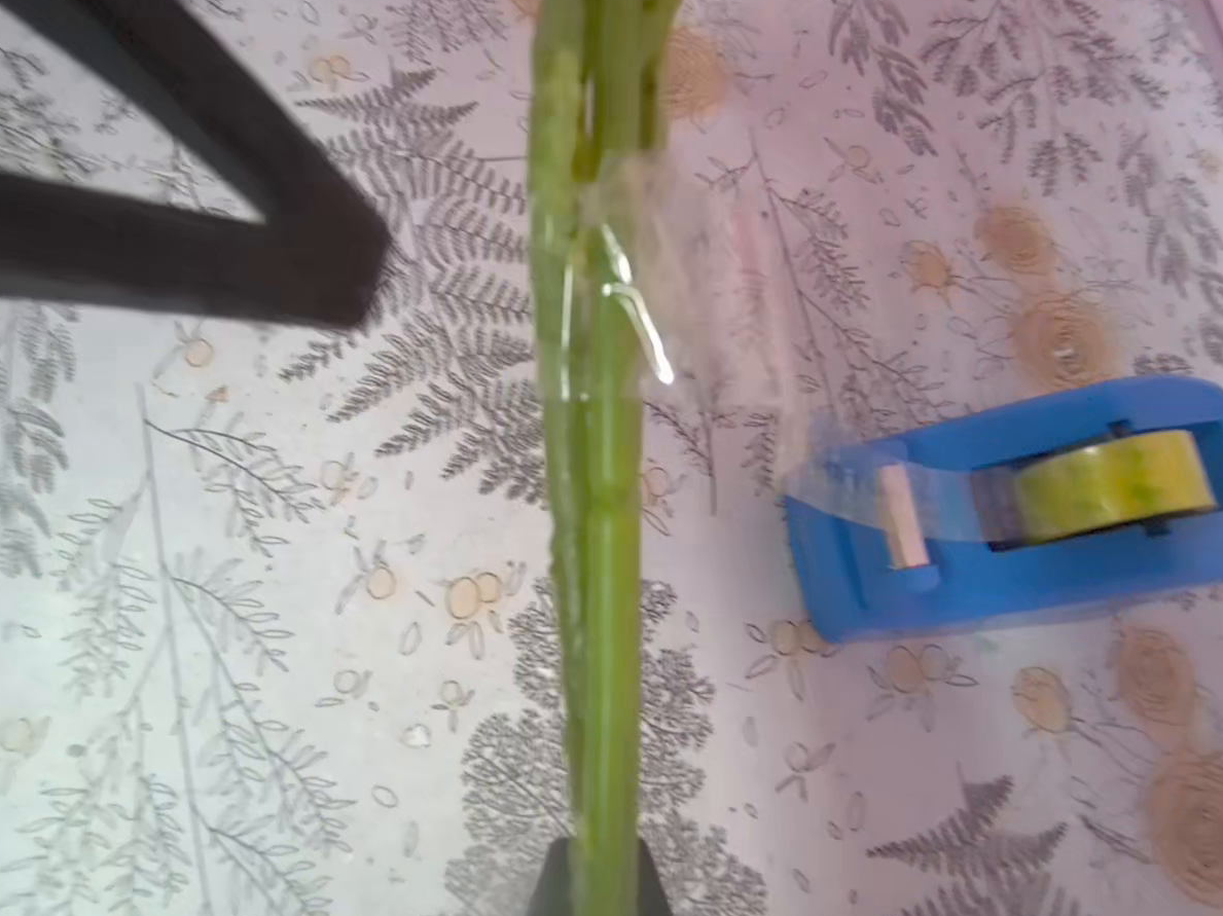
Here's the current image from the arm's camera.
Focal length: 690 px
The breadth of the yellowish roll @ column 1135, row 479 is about 0.02 metres.
